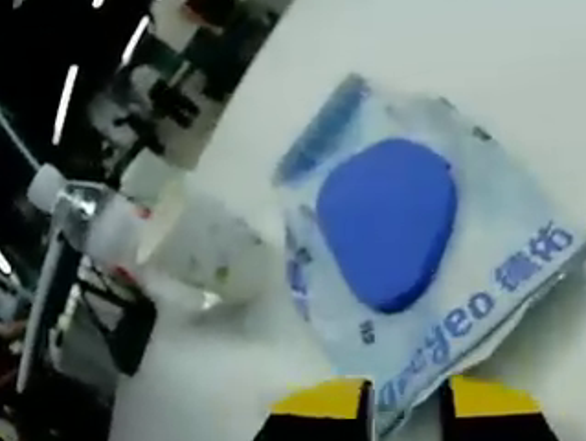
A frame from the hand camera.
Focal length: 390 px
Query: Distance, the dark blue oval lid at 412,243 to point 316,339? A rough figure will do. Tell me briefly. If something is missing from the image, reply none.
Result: Looks like 8cm.
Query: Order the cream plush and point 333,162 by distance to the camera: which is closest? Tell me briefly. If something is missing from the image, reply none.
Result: none
